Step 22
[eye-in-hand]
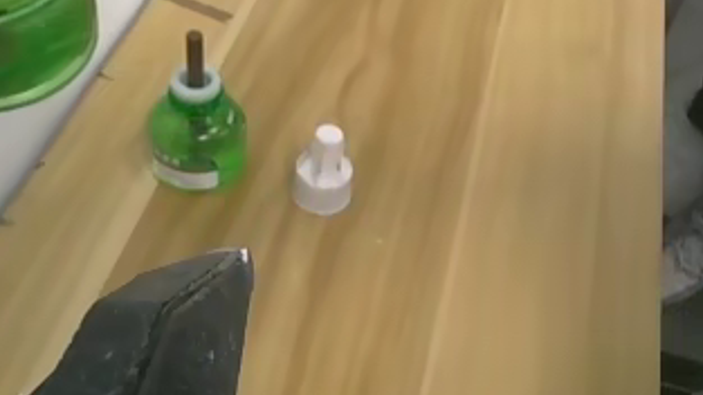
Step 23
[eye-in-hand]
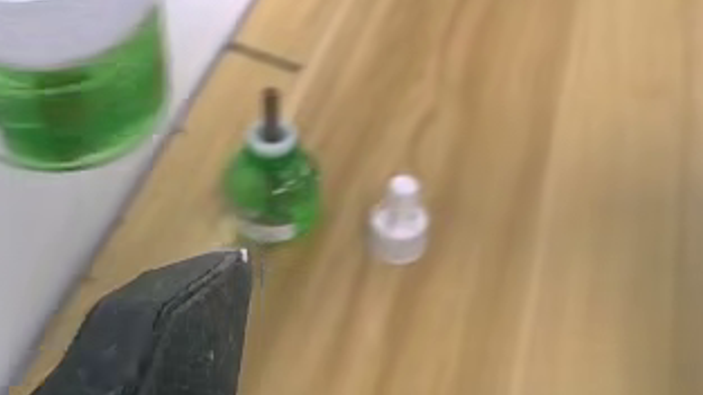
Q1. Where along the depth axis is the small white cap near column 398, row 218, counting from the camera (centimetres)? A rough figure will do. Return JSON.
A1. {"value_cm": 39}

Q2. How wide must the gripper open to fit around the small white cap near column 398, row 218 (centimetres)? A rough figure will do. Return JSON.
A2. {"value_cm": 3}

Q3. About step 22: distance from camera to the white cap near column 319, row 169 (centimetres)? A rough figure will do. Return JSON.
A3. {"value_cm": 39}

